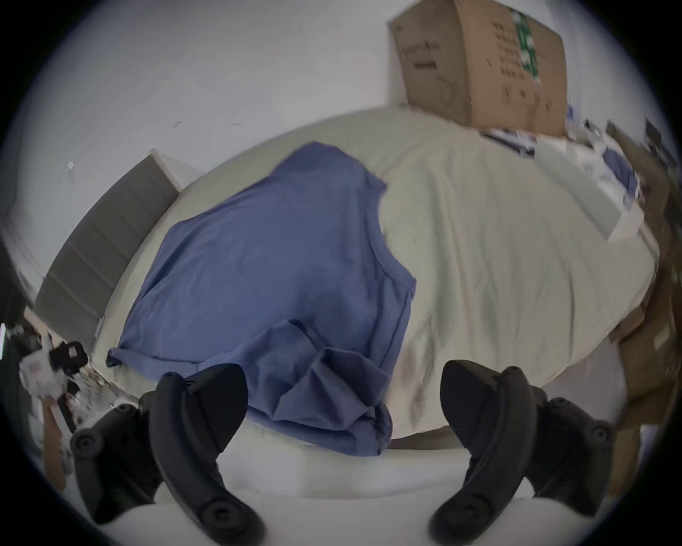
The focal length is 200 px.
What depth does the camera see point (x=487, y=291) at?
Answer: 170 millimetres
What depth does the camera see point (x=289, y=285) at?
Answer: 238 millimetres
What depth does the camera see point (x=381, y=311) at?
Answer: 191 millimetres
